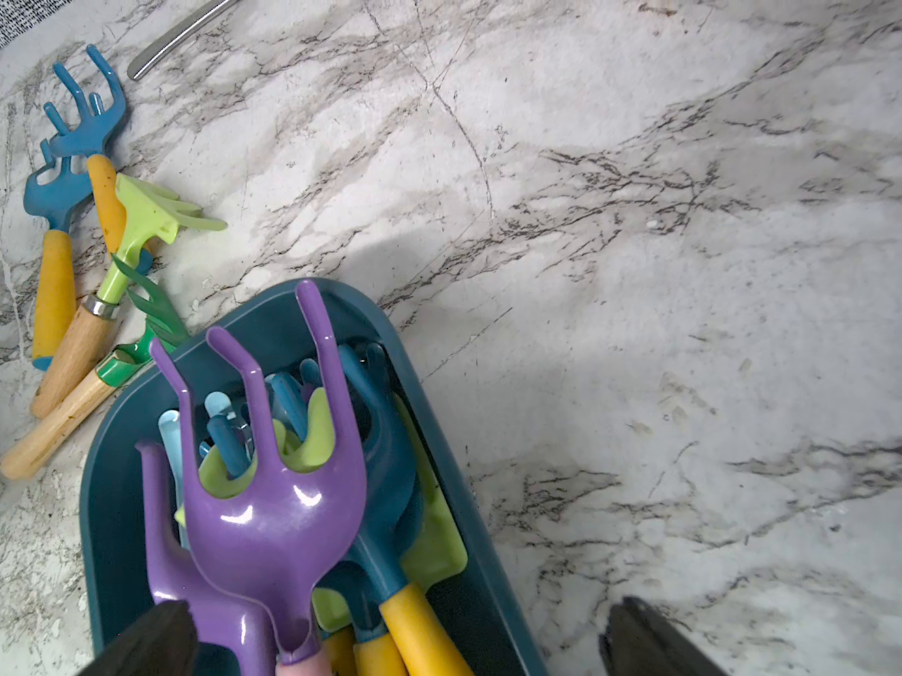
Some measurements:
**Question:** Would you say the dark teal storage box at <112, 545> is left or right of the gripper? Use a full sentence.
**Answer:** To center on the dark teal storage box at <112, 545>, the arm must translate left.

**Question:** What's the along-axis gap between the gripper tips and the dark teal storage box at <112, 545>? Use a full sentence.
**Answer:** For the fingertips to be even with the dark teal storage box at <112, 545>, the arm must advance 82 mm.

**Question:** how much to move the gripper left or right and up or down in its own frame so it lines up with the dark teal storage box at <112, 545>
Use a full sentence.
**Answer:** The in-plane displacement from the gripper axis to the dark teal storage box at <112, 545> amounts to 130 mm to the left and 63 mm down.

